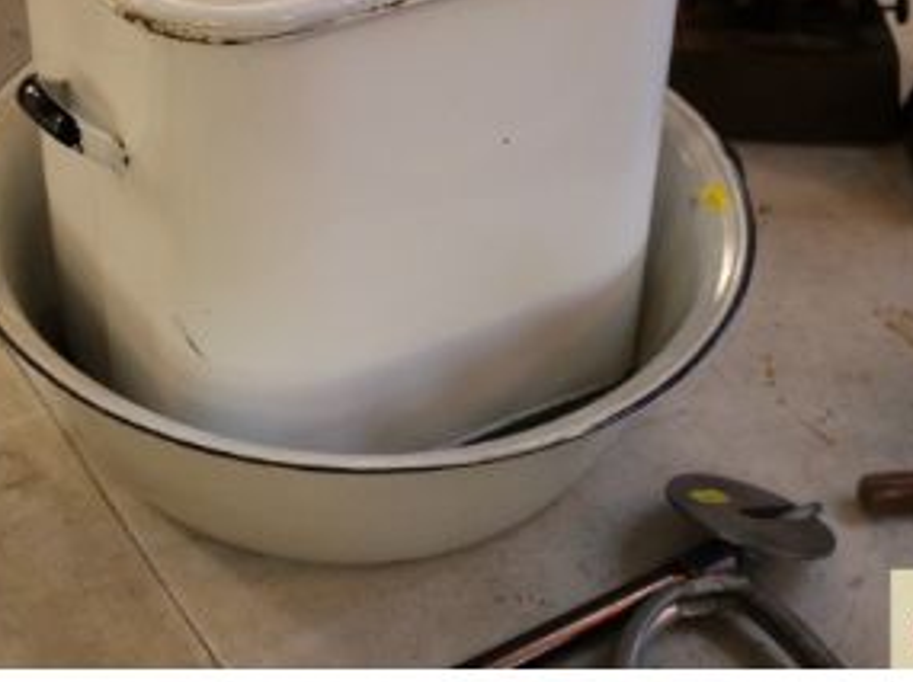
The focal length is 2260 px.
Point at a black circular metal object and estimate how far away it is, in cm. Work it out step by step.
Pixel: (751, 517)
Opposite edges: (667, 488), (834, 545)
Apparent size = √((834 - 667)² + (545 - 488)²) = 176 px
True size ≈ 9.2 cm
Depth = focal length · true size / apparent size = 2260 · 9.2 / 176 = 118.1 cm
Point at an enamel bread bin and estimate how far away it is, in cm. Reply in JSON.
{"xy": [350, 97], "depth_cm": 105.8}
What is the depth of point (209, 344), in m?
1.12
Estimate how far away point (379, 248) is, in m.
1.11
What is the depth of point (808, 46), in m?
1.51
